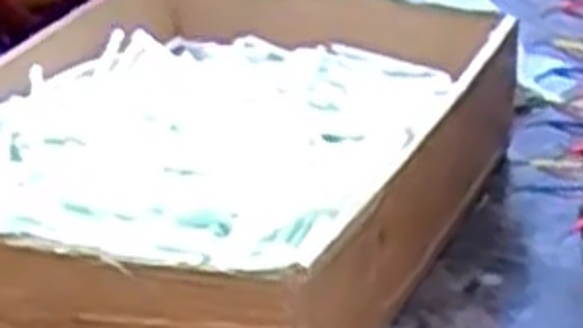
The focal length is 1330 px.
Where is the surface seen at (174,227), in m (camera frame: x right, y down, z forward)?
(-0.051, 0.028, 0.580)

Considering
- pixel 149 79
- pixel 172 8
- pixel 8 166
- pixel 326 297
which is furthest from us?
pixel 172 8

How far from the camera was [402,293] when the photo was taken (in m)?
0.649

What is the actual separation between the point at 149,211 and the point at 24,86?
0.141 metres

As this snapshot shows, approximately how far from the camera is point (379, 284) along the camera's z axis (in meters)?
0.611

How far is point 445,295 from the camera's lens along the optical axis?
66.0 centimetres

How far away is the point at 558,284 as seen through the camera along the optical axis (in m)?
0.672

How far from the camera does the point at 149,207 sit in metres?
0.588

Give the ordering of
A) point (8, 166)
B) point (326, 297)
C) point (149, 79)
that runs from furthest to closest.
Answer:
point (149, 79), point (8, 166), point (326, 297)

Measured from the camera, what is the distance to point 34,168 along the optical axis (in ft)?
2.047

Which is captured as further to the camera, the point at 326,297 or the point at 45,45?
the point at 45,45

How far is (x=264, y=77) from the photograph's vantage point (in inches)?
29.97

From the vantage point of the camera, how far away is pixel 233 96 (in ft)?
2.371

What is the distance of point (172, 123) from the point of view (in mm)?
679

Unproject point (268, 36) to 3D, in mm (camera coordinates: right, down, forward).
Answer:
(-15, -79, 827)

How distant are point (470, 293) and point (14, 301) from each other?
0.227 m

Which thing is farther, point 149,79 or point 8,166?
point 149,79

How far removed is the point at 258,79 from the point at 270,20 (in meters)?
0.083

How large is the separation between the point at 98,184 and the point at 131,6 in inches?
8.47

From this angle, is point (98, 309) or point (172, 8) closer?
point (98, 309)

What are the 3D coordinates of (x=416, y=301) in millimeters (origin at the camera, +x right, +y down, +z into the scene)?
(61, 68, 652)

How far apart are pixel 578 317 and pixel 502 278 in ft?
0.158

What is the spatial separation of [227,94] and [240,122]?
0.098ft
